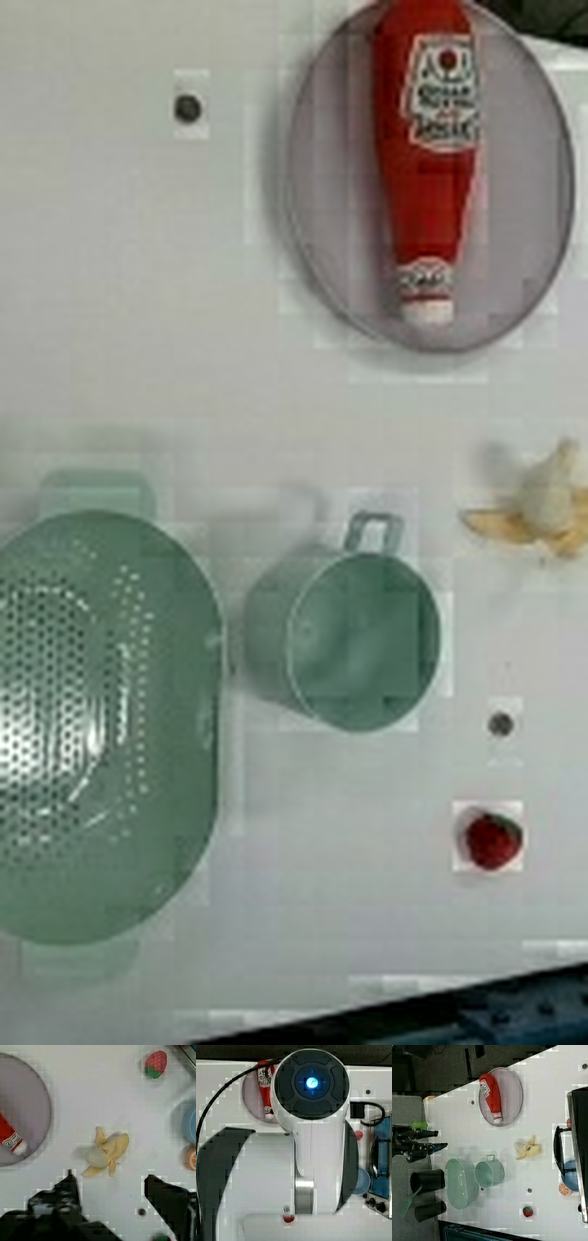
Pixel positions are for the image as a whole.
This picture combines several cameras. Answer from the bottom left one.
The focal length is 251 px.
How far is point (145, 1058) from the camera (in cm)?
56.9
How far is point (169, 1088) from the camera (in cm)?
57.0
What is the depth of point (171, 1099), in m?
0.570
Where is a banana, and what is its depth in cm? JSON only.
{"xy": [106, 1154], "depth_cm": 55.1}
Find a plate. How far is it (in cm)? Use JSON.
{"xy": [37, 1106], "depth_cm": 56.1}
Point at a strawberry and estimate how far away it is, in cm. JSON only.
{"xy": [156, 1064], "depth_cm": 53.1}
